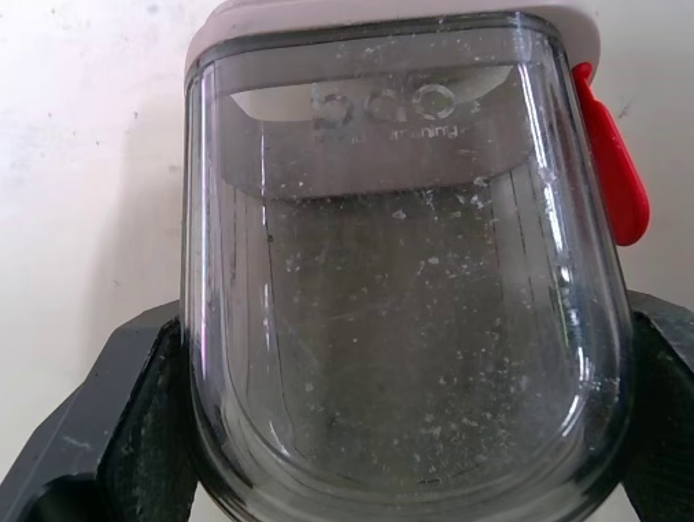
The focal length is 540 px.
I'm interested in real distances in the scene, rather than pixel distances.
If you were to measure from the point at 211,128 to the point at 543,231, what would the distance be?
0.178 ft

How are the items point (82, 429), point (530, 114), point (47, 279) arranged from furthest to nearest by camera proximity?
point (47, 279) > point (530, 114) > point (82, 429)

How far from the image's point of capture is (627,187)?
0.094 m

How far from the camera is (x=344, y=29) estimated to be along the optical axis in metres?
0.087

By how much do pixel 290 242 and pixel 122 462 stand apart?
0.121 feet

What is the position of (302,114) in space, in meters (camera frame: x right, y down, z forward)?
(-0.007, -0.023, 0.086)

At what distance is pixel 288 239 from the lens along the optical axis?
81mm

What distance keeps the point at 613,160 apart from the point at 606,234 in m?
0.022

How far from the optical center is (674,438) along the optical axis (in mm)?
70

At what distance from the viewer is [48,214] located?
0.131m

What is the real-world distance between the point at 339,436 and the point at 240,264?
28 millimetres

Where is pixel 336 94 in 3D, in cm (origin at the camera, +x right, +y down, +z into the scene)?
(-0.2, -2.7, 8.6)

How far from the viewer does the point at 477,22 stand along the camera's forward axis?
0.280 ft

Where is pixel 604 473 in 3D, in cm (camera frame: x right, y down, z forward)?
(3.4, 2.8, 7.1)

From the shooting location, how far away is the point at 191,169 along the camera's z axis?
0.292 feet

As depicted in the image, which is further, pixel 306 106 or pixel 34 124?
pixel 34 124

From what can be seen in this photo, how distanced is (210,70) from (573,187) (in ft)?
0.202

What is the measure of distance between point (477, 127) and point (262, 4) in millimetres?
42

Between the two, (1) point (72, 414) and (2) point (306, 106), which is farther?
(2) point (306, 106)

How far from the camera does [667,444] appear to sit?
0.071 meters

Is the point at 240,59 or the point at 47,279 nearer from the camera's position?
the point at 240,59

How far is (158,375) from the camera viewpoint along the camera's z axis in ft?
0.240

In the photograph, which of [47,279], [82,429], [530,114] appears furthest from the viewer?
[47,279]
